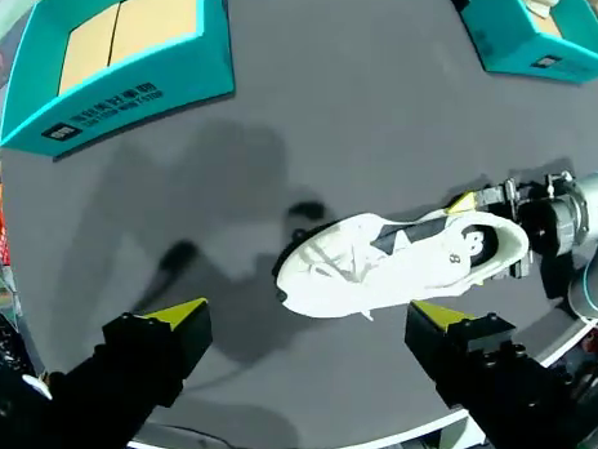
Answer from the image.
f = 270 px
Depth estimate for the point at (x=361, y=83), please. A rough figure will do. It's roughly 33 centimeters from the lens.
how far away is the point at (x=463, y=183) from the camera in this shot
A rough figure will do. Depth: 33 centimeters.
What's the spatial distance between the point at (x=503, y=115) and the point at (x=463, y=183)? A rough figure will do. approx 15 centimeters
